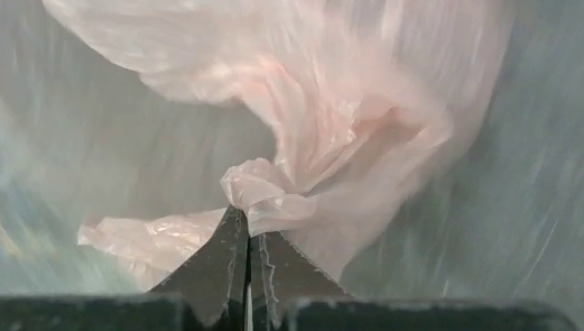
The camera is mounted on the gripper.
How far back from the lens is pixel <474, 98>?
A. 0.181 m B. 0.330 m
B. 0.330 m
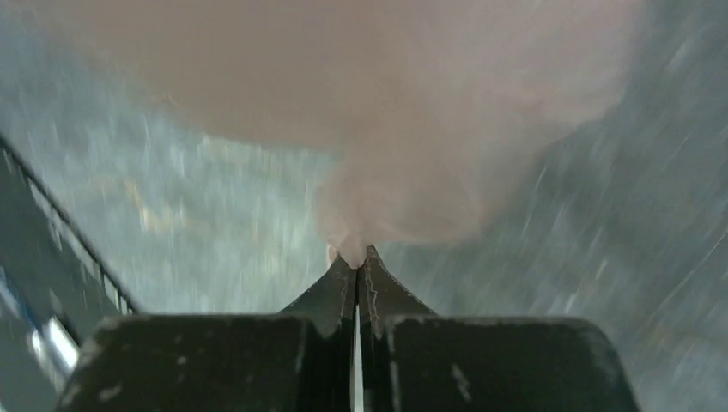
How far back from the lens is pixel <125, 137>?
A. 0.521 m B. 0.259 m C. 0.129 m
B. 0.259 m
